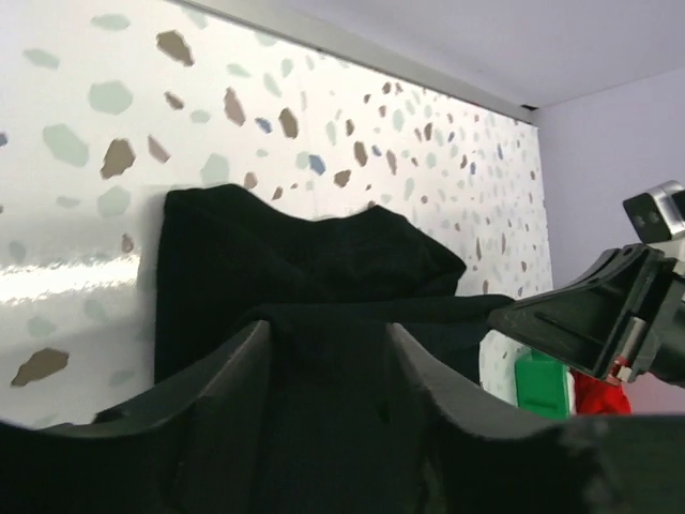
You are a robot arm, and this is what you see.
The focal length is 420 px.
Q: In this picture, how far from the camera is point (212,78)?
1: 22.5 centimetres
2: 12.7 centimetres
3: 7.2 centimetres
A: 1
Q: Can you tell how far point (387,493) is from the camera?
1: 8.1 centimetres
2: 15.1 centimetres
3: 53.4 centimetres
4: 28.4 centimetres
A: 4
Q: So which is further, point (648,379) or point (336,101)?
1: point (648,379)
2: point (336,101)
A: 1
